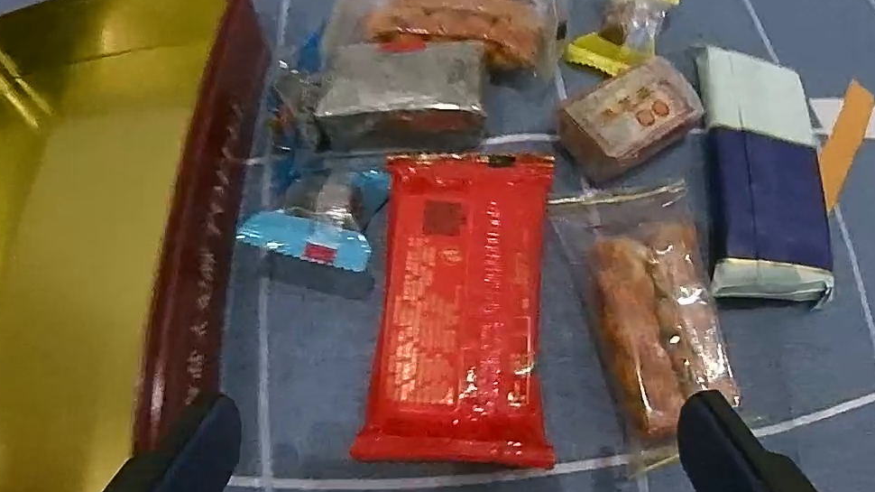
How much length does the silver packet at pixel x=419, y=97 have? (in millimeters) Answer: 59
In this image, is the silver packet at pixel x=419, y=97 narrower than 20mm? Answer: no
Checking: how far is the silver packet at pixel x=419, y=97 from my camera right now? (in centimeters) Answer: 19.7
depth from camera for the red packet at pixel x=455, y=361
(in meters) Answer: 0.171
